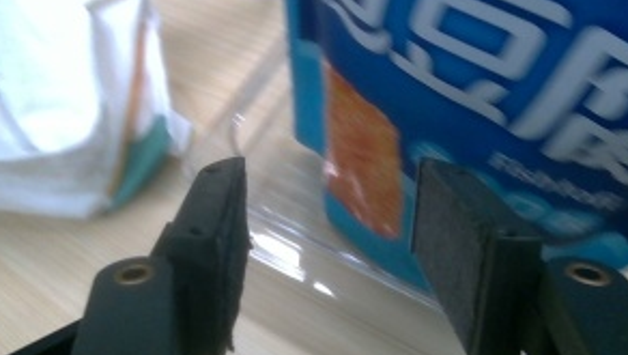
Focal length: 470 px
The distance between the lens and the spot at pixel 29,97 is 0.248 m.
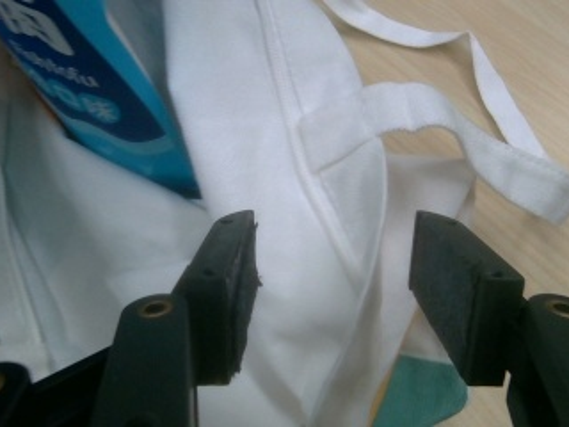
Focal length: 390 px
The distance between the lens and the spot at pixel 217,258 is 0.078 m.
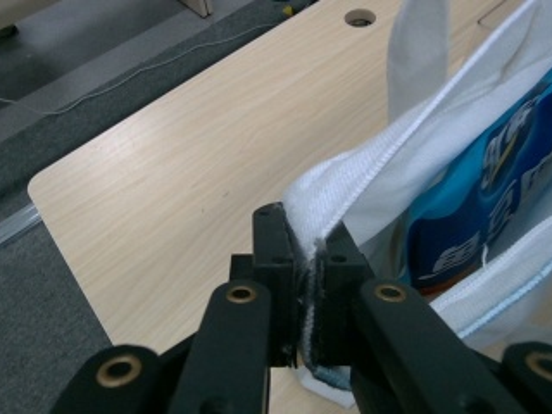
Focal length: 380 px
The distance between the lens and the spot at pixel 6,268 is 1.180 m.
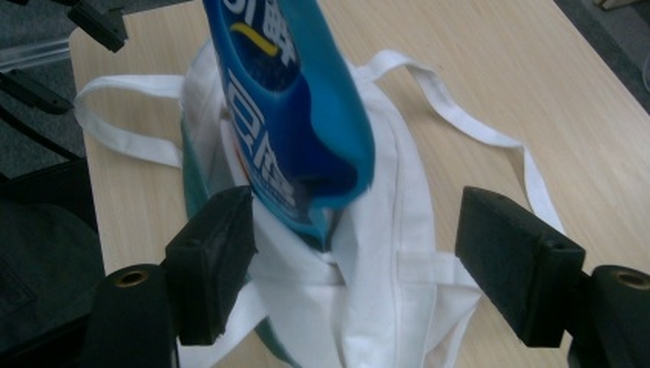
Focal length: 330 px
The distance between the lens and the spot at pixel 408,170 is 0.243 m.
